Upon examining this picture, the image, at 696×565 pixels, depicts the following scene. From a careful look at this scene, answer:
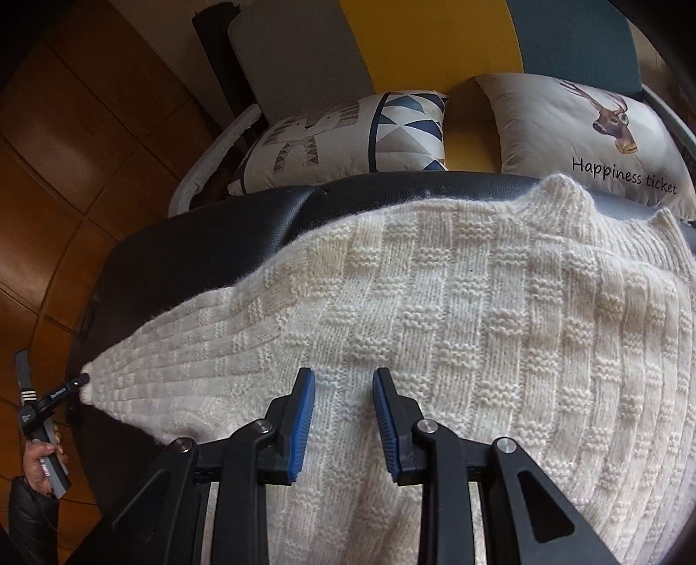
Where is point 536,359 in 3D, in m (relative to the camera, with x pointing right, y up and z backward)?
(0.092, -0.026, -0.100)

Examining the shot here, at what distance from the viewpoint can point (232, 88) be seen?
0.66 m

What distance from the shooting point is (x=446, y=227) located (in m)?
0.14

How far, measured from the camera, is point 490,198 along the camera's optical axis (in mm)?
165

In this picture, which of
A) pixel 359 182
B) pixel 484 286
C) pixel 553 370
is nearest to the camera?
pixel 553 370

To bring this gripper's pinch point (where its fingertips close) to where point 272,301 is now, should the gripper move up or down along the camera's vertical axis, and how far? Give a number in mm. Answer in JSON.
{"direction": "up", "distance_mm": 38}

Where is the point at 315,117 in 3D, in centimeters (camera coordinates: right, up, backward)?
(-6.3, 44.5, -52.3)

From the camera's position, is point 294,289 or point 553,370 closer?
point 553,370

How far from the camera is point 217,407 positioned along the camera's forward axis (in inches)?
6.31

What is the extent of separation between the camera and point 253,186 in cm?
54.9

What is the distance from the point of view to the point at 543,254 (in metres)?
0.11

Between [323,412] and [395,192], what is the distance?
0.577 ft

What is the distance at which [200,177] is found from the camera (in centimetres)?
55.7

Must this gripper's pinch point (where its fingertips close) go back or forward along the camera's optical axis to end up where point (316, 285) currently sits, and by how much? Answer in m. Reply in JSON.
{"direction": "forward", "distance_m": 0.039}

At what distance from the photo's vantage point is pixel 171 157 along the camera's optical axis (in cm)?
86.9

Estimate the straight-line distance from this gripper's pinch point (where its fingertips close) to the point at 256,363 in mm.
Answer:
68

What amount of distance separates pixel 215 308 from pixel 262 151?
0.51 meters

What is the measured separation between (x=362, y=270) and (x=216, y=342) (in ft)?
0.41

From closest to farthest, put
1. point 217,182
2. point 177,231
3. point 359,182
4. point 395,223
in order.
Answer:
point 395,223 → point 359,182 → point 177,231 → point 217,182

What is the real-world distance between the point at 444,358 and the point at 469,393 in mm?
21

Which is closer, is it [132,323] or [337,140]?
[132,323]

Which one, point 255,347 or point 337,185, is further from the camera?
point 337,185

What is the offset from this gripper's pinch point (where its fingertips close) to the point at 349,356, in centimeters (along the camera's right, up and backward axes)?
(0.3, 0.9, -1.0)

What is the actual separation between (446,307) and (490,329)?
0.083 feet

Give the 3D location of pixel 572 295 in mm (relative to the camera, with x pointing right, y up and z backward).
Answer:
(115, 4, -96)

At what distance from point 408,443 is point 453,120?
2.221ft

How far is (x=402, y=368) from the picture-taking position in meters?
0.12
